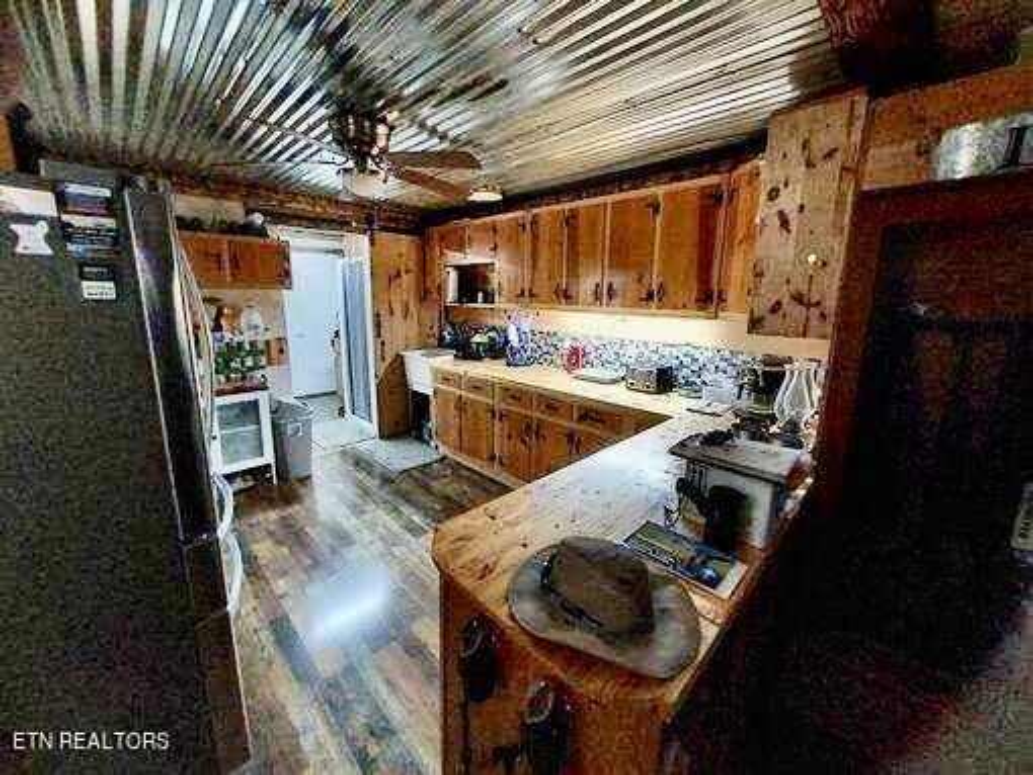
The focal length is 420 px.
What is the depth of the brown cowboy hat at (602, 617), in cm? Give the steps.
Opposite edges: (512, 573), (700, 643)
Physical size ≈ 41.6 cm
Size in pixels = √((700 - 512)² + (643 - 573)²) = 201 px
Depth = focal length · physical size / size in pixels = 420 · 41.6 / 201 = 86.9 cm
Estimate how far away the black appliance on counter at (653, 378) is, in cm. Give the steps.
Opposite edges: (625, 379), (675, 379)
Physical size ≈ 37.6 cm
Size in pixels = 675 - 625 = 50 px
Depth = focal length · physical size / size in pixels = 420 · 37.6 / 50 = 315.8 cm
